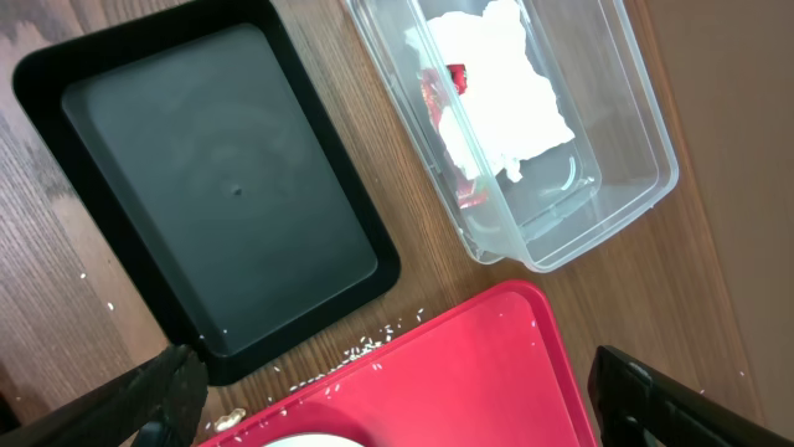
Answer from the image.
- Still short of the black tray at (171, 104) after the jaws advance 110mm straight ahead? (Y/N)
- Y.
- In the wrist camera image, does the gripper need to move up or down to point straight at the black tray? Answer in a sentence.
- From the wrist cam's viewpoint, getting the tool on the black tray means going up.
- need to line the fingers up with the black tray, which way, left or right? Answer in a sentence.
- Compared with the jaws, the black tray is off to the left.
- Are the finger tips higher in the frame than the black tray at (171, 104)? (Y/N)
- N.
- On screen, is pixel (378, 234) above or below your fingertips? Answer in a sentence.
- In the image, pixel (378, 234) is above the fingertips.
